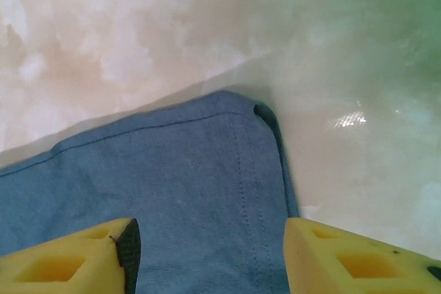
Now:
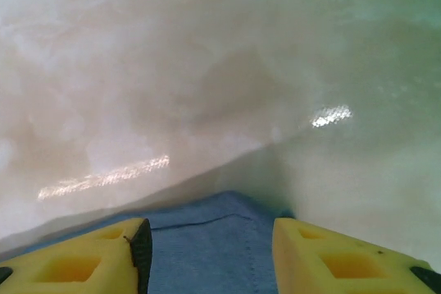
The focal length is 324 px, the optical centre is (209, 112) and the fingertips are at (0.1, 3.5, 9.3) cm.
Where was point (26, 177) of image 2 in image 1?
[53, 86]
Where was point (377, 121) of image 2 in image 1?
[337, 31]
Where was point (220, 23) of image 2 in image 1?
out of view
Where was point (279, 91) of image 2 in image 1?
[256, 7]
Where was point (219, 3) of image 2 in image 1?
out of view
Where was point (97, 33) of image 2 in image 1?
out of view
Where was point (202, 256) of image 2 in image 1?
[197, 150]
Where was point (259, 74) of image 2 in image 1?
out of view
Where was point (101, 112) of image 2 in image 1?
[113, 29]
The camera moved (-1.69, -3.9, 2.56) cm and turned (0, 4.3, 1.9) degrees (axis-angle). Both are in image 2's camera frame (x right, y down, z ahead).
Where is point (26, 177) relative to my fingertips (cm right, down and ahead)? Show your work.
Match in image 1: (53, 86)
Lens distortion: small
With the camera's turn undone = (53, 86) rotated by (0, -4.3, -1.9) degrees = (21, 91)
Parallax in y = 91 − 177 = -86 px
Pixels from centre = 91 − 112 = -21 px
Depth = (focal length × move down − pixels from centre × move ahead) / parallax = (324 × (-3.9) − (-21) × 2.56) / (-86) = (-1263.6 − (-53.76)) / (-86) = -1209.84 / (-86) = 14.1 cm
Right of the camera = (x − centre x) × depth / focal length = (26 − 209) × 14.1 / 324 = -8.0 cm
Down from the camera = (y − centre y) × depth / focal length = (177 − 112) × 14.1 / 324 = 2.8 cm
Offset = (right, down, depth) − fingertips = (-8.0, 2.8, 14.1) − (0.1, 3.5, 9.3) = (-8.1, -0.7, 4.8) cm
Would closing now pinch that exact spot? no
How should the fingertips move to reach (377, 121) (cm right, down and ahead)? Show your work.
Match in image 1: (337, 31)
Lens distortion: small
With the camera's turn undone = (337, 31) rotated by (0, -4.3, -1.9) degrees = (307, 29)
Parallax in y = 29 − 121 = -92 px
Pixels from centre = 29 − 112 = -83 px
Depth = (focal length × move down − pixels from centre × move ahead) / parallax = (324 × (-3.9) − (-83) × 2.56) / (-92) = (-1263.6 − (-212.48)) / (-92) = -1051.12 / (-92) = 11.4 cm
Right of the camera = (x − centre x) × depth / focal length = (377 − 209) × 11.4 / 324 = 5.9 cm
Down from the camera = (y − centre y) × depth / focal length = (121 − 112) × 11.4 / 324 = 0.3 cm
Offset = (right, down, depth) − fingertips = (5.9, 0.3, 11.4) − (0.1, 3.5, 9.3) = (5.8, -3.2, 2.1) cm
Would closing now pinch that exact spot? no
